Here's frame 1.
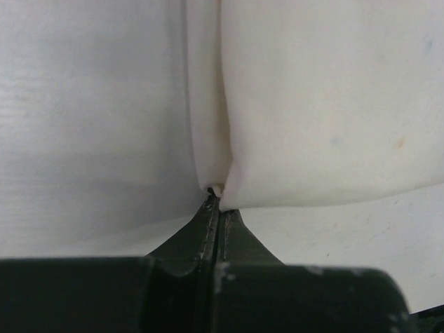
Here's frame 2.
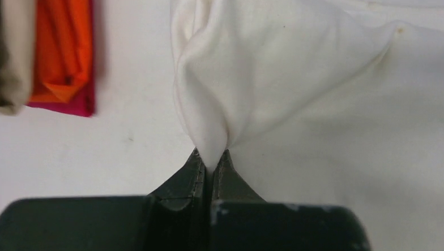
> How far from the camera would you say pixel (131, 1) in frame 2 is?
22.5 cm
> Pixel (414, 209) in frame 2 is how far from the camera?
16.3 cm
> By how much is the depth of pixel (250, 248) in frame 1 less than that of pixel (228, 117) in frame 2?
8.7 cm
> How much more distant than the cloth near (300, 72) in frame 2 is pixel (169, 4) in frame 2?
4.2 cm
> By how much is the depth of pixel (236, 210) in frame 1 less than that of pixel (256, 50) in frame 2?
4.7 cm
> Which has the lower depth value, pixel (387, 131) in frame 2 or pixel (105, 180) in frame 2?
pixel (387, 131) in frame 2
